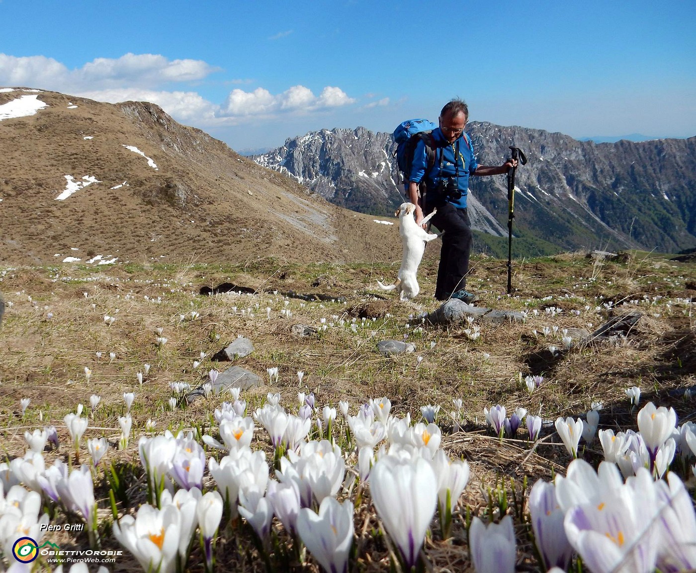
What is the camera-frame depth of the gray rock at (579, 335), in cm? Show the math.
Edges: (565, 334), (589, 334)
Physical size parallel to the image plane ≈ 31.6 cm
Size in pixels = 589 − 565 = 24 px
Focal length ≈ 460 px
Depth = focal length × physical size ÷ size in pixels = 460 × 31.6 ÷ 24 = 605.7 cm
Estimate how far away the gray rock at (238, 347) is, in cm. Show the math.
Edges: (225, 356), (251, 341)
Physical size parallel to the image plane ≈ 36.5 cm
Size in pixels = √((251 − 225)² + (356 − 341)²) = 30 px
Depth = focal length × physical size ÷ size in pixels = 460 × 36.5 ÷ 30 = 559.7 cm
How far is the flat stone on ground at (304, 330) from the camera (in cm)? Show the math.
Edges: (291, 327), (316, 332)
Physical size parallel to the image plane ≈ 38.3 cm
Size in pixels = √((316 − 291)² + (332 − 327)²) = 25 px
Depth = focal length × physical size ÷ size in pixels = 460 × 38.3 ÷ 25 = 704.7 cm
